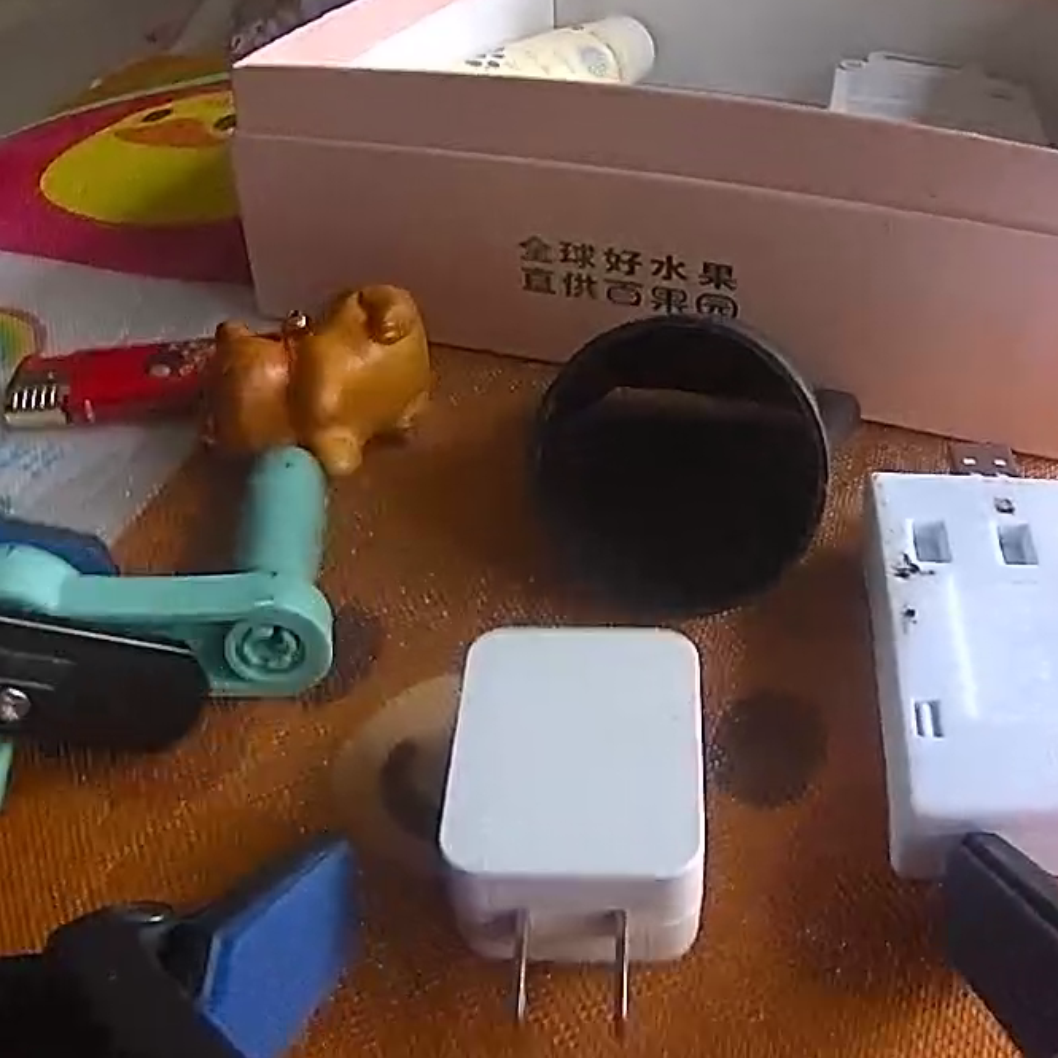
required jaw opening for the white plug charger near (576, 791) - 34 mm
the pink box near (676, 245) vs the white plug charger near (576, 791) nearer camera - the white plug charger
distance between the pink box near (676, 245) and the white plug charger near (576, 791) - 128 mm
